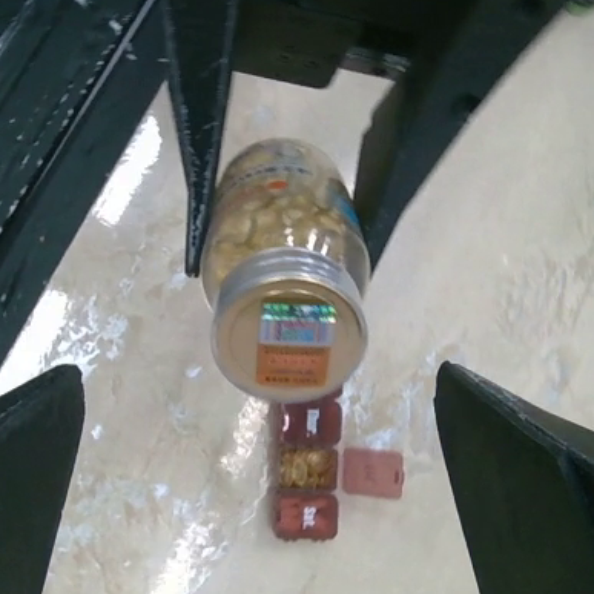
### the bottle at (284, 258) how wide
(in millimetres) Digits only.
48

### What's the depth to the bottle at (284, 258), in millimetres? Digits only.
151

